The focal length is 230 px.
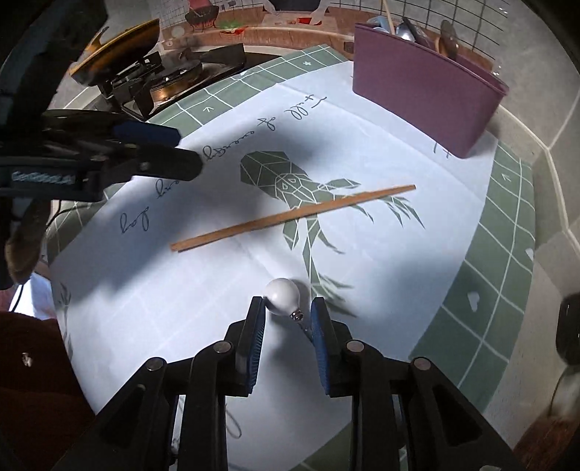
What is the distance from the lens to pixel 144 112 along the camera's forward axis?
9.42 inches

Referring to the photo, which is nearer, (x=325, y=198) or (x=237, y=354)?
(x=237, y=354)

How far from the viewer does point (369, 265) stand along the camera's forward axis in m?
0.145

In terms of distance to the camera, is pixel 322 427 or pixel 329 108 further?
pixel 329 108

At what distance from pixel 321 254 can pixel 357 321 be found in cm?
5.0

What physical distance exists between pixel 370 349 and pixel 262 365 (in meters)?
0.075

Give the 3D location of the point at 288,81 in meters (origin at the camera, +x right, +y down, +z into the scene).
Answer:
(-0.002, -0.225, 0.273)

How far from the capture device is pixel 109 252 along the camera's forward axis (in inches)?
6.43

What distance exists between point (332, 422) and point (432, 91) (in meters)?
0.302

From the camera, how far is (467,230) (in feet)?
0.498

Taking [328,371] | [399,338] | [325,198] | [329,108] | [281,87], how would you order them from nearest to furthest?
1. [328,371]
2. [399,338]
3. [325,198]
4. [329,108]
5. [281,87]

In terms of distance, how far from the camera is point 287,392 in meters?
0.109

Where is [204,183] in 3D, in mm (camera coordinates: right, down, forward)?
(-77, -48, 189)

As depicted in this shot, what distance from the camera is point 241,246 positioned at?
15.7 centimetres

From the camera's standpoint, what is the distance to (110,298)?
142 millimetres

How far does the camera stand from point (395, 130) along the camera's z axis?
215 mm

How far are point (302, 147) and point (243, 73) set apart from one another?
0.671ft

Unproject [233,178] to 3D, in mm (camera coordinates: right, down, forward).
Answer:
(-49, -51, 190)

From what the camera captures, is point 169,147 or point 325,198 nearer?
point 169,147

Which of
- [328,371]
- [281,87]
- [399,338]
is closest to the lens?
[328,371]

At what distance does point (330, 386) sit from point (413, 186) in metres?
0.177

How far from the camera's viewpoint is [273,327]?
12.9 centimetres

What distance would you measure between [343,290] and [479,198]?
0.177 m
